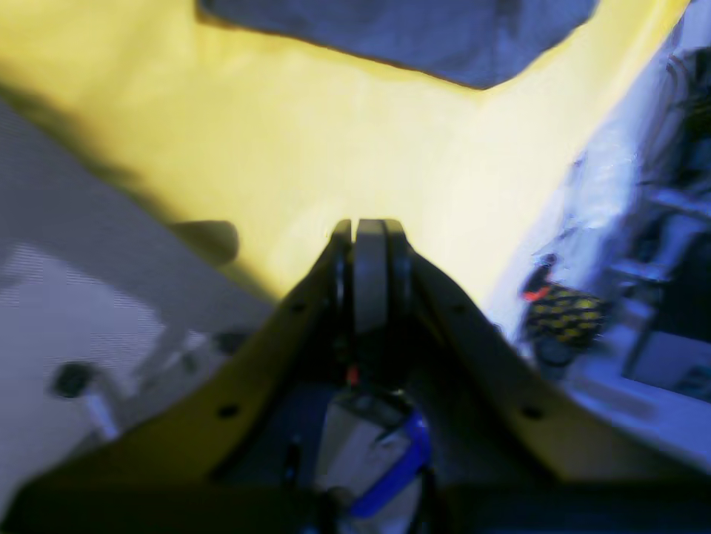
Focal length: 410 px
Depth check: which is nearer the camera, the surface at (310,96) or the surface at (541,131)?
The surface at (310,96)
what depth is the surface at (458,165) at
290 millimetres
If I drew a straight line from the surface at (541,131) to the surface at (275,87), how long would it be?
297 millimetres
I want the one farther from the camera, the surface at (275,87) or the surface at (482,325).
The surface at (275,87)
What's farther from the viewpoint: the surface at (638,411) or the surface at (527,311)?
The surface at (638,411)
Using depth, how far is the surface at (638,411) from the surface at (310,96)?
1832 millimetres
